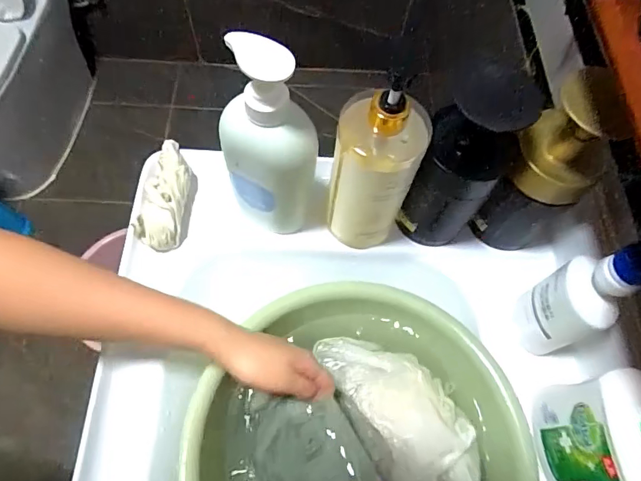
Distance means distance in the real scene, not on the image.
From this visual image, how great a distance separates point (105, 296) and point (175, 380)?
0.141 m

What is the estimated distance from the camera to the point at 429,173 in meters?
0.434

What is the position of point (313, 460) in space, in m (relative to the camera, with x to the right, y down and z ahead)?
(-0.007, 0.195, 0.394)

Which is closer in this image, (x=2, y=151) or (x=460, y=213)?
(x=460, y=213)

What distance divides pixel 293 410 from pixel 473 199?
273 millimetres

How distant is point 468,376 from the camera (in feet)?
1.496

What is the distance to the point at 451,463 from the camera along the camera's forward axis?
1.410 ft

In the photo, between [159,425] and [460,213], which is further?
[460,213]

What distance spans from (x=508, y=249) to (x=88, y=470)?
0.470 meters

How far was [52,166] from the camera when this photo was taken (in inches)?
56.81

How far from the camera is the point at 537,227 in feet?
1.553

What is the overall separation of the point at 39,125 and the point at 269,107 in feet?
4.542

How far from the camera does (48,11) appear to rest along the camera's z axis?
126.4 centimetres

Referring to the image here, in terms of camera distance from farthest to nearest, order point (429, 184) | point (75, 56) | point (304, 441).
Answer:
point (75, 56)
point (429, 184)
point (304, 441)

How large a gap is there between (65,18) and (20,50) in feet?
0.535

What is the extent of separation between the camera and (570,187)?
385 mm

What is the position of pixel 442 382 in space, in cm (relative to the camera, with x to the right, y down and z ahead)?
(13.1, 15.3, 47.7)

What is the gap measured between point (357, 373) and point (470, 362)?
0.116 m

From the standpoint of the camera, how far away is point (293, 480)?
411 millimetres

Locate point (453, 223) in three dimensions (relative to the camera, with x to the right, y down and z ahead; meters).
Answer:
(0.143, -0.018, 0.478)

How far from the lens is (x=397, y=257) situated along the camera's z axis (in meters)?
0.499

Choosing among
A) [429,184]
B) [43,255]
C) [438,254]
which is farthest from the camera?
[438,254]
